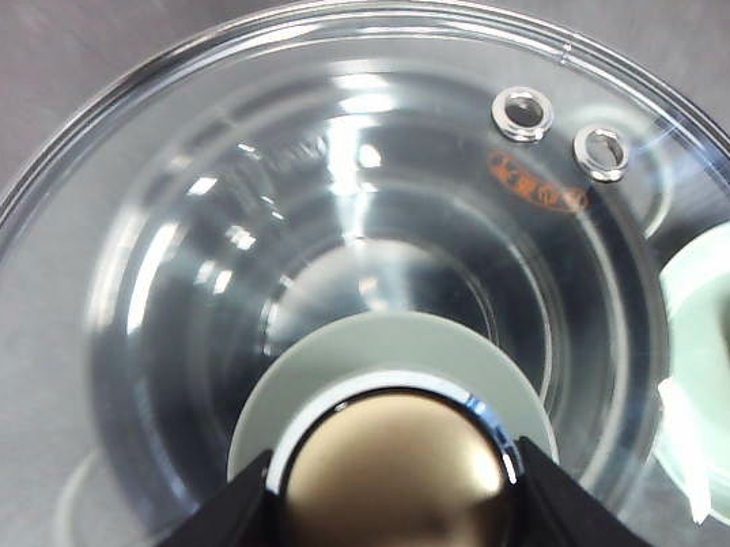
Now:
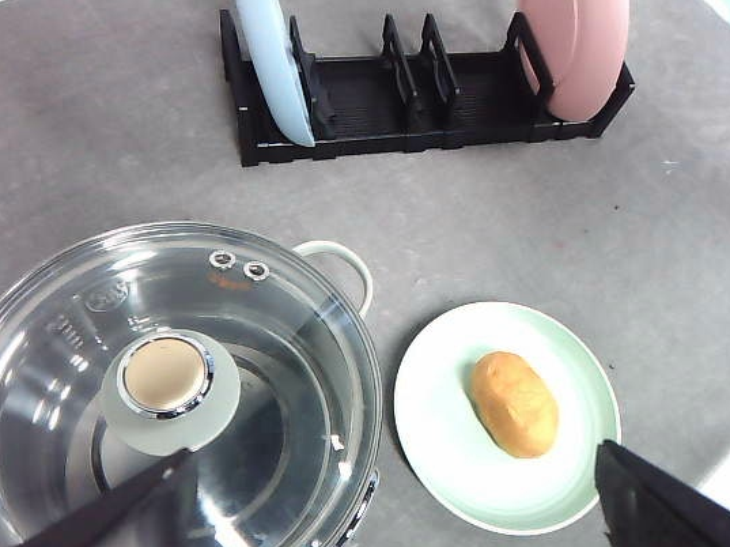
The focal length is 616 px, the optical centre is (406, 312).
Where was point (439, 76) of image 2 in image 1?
out of view
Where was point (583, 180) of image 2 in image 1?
out of view
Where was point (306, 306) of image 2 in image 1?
[568, 209]
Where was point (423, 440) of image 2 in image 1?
hidden
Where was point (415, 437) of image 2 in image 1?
hidden
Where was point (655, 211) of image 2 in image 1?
out of view
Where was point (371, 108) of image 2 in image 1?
out of view
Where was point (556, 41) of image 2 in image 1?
out of view
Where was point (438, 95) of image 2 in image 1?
out of view
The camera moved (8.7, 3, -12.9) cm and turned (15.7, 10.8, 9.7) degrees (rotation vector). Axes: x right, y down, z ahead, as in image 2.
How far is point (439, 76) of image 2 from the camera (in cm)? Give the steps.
In image 1: out of view, so can't triangulate
Depth by eye ≈ 66.0 cm
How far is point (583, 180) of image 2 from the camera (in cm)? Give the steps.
In image 1: out of view, so can't triangulate
Depth by eye ≈ 69.6 cm
